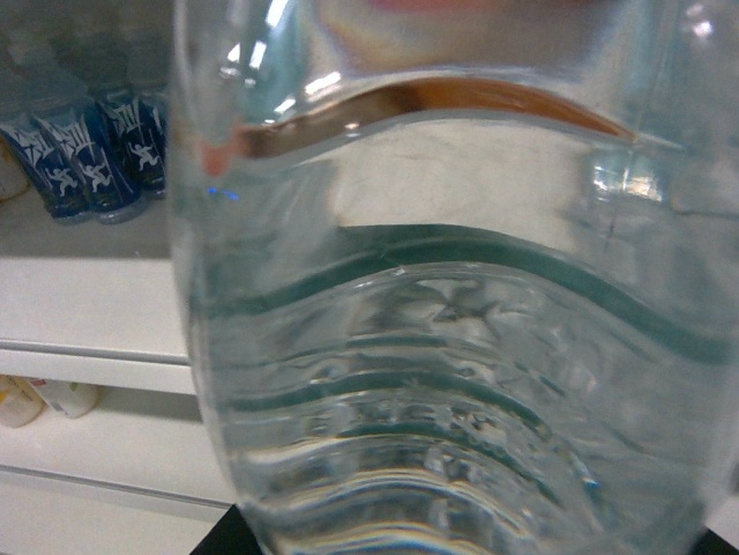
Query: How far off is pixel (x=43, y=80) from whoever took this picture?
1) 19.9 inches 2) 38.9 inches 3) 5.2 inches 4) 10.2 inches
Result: 1)
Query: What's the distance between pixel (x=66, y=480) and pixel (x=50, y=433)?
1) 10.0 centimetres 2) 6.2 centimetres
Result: 1)
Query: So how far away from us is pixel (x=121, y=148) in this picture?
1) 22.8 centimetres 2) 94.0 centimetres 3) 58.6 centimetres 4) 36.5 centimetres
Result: 3)
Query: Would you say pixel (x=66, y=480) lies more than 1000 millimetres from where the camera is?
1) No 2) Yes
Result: 1)
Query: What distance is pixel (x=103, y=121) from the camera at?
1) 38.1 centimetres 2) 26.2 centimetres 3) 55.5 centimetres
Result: 3)
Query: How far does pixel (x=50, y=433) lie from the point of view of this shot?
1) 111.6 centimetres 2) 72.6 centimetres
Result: 2)
